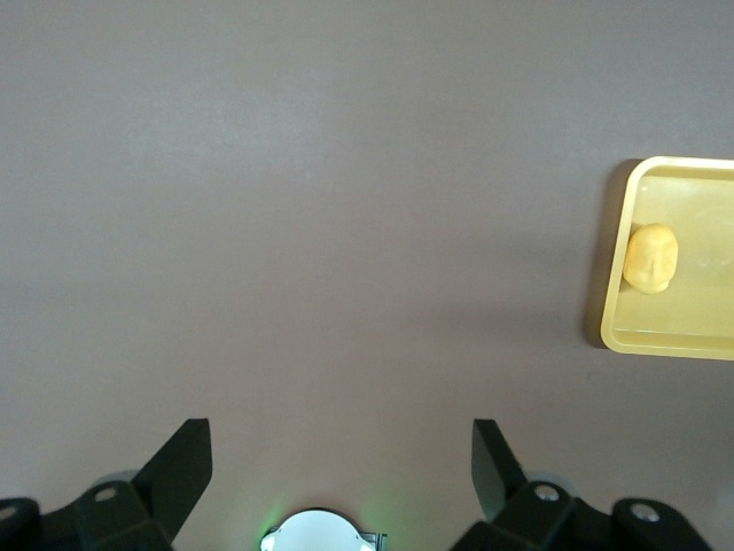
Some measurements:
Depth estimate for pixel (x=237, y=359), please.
roughly 662 mm

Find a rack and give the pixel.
There isn't a rack in this view.

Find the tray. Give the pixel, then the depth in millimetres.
(x=677, y=338), 610 mm

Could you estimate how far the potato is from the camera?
roughly 548 mm

